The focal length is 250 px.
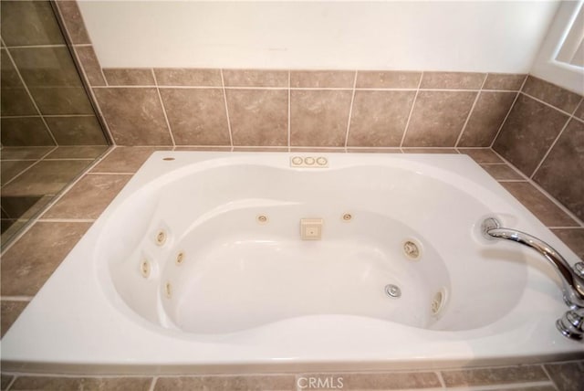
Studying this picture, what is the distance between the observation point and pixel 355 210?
1195mm

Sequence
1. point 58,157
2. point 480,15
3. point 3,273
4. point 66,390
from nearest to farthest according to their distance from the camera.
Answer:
point 66,390 < point 3,273 < point 480,15 < point 58,157

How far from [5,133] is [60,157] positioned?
0.74ft

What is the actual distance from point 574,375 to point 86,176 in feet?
5.20

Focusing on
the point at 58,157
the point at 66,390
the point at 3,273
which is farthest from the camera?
the point at 58,157

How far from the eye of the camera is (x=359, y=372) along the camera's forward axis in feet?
1.72

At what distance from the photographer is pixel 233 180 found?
1141 millimetres

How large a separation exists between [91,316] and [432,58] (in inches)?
54.2

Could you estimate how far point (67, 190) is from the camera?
3.09 feet

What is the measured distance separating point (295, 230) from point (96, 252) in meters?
0.78

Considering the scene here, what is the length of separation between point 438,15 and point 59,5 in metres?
1.37

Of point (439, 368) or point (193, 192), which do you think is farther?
point (193, 192)

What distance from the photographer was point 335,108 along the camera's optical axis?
1082 mm

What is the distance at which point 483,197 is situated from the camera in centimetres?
96

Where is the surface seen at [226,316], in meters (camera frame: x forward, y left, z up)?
(1.00, 0.26, -0.49)

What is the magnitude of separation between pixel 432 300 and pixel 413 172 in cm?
54

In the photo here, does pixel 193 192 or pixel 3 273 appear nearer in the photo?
pixel 3 273

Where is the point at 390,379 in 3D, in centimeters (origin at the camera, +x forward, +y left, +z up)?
(52, -20, -38)

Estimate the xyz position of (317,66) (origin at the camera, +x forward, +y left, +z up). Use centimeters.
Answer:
(100, -10, 52)

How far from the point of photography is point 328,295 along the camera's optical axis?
1.08m

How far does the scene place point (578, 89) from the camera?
829mm

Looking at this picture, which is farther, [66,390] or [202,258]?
[202,258]

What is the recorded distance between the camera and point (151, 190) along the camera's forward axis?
971mm
